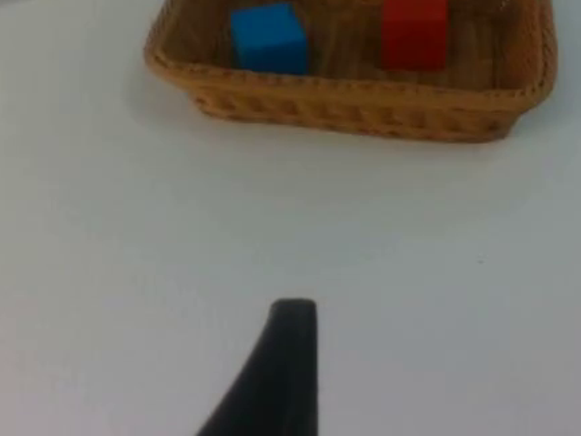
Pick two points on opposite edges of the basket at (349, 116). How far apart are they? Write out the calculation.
Real size ≈ 29.4 cm
Edges: (151, 26), (558, 46)
Size in pixels = √((558 - 151)² + (46 - 26)²) = 407 px
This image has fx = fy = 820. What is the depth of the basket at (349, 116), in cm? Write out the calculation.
Depth = focal length · real size / size in pixels = 820 · 29.4 / 407 = 59.2 cm
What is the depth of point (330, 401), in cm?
46.4
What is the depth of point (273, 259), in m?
0.537
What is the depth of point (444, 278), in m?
0.523
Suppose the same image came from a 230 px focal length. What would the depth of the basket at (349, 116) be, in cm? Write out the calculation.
Depth = focal length · real size / size in pixels = 230 · 29.4 / 407 = 16.6 cm
